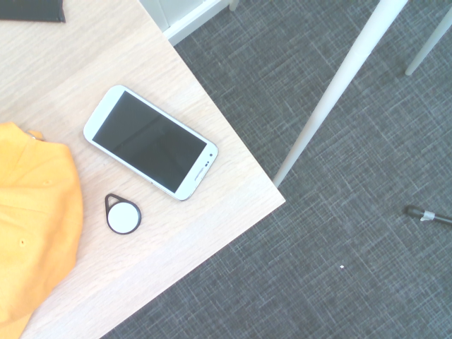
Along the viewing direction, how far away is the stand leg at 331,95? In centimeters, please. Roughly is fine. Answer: 57 cm.
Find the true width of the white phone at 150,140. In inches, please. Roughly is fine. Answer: 3 in.
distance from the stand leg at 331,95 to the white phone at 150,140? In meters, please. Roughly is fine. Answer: 0.25 m.
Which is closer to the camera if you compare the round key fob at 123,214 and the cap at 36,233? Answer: The cap.
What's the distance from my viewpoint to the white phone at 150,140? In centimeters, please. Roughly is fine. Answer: 47 cm.
